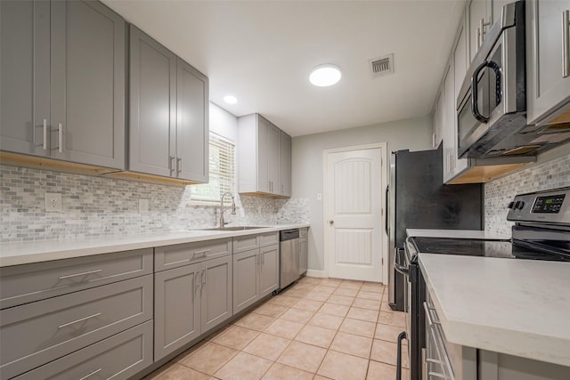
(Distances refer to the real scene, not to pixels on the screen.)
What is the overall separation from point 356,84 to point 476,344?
253cm

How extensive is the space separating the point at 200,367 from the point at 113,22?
2309 millimetres

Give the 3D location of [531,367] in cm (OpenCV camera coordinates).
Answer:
(40, 29, 40)

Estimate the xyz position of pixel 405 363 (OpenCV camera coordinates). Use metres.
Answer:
(0.83, 1.20, 1.73)

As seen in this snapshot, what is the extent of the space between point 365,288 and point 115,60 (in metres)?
3.53

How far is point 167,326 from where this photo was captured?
1.63 meters

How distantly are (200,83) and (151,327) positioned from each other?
196 centimetres

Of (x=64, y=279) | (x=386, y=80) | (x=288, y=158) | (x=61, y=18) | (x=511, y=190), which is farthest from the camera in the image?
(x=288, y=158)

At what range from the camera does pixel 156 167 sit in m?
1.88

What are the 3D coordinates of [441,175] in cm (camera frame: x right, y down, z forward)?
(152, -14, 244)

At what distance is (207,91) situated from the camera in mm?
2357

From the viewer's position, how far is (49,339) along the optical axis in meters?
1.09

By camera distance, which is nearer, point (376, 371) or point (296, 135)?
point (376, 371)

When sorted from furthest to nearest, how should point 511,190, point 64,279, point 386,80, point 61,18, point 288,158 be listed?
point 288,158 → point 386,80 → point 511,190 → point 61,18 → point 64,279

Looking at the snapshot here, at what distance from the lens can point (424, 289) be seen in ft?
3.43

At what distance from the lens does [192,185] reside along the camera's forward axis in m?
2.61

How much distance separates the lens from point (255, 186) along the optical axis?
3.24 metres

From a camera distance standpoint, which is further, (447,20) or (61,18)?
(447,20)

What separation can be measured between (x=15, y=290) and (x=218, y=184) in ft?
6.84

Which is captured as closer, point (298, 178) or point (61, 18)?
point (61, 18)

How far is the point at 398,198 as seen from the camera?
258 centimetres

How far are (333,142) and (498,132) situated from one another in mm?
3074

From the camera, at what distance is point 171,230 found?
7.67ft
